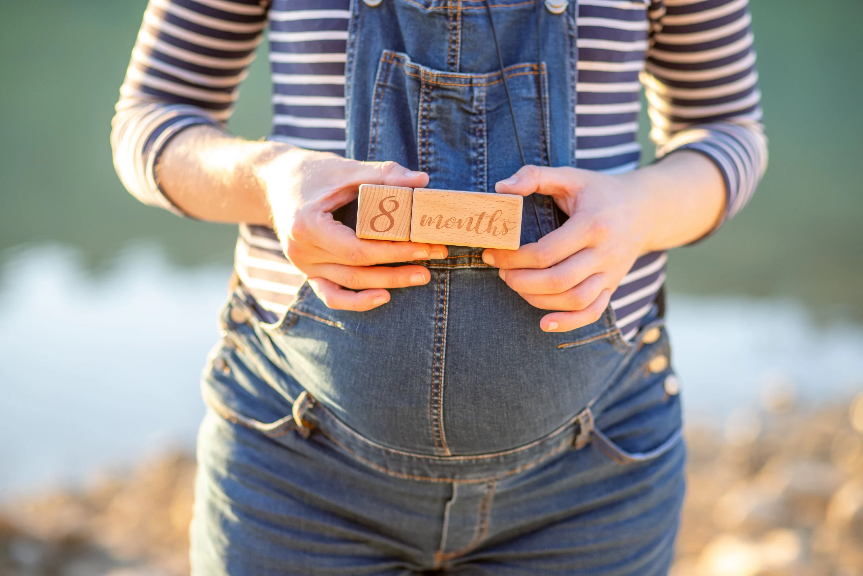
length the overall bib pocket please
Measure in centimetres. Roughly 15.3 cm
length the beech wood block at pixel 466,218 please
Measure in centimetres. Roughly 8.1 cm
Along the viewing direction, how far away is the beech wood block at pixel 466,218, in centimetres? Roughly 69.1 cm
